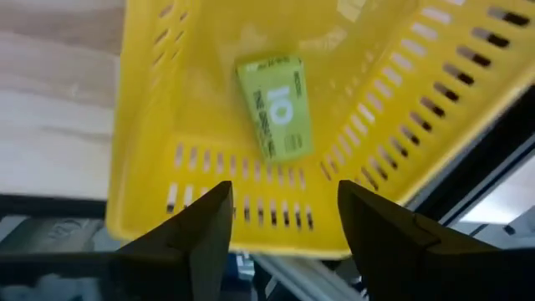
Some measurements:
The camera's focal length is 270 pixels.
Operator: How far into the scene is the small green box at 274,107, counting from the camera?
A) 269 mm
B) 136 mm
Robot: B
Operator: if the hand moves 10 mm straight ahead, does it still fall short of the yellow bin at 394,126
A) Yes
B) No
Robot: A
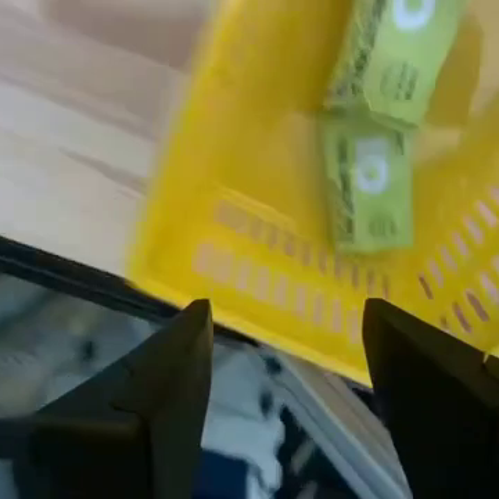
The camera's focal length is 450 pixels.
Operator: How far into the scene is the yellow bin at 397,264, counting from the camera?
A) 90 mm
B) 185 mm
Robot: B
